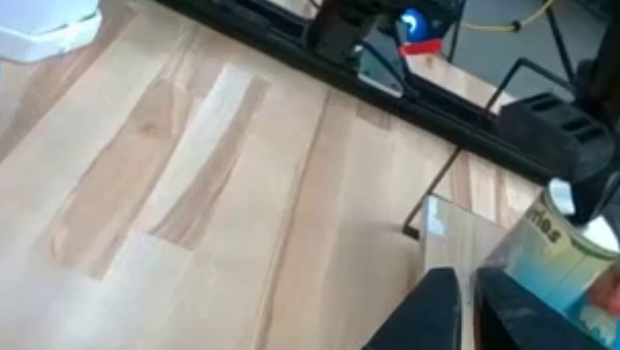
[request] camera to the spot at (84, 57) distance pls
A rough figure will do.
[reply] 57cm
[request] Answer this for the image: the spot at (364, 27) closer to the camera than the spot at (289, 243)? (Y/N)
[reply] N
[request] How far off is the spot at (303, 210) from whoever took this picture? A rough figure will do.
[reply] 53cm
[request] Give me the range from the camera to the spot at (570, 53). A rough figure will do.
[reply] 361cm
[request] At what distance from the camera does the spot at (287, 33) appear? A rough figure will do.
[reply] 70cm
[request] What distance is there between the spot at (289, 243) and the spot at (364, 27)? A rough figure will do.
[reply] 26cm
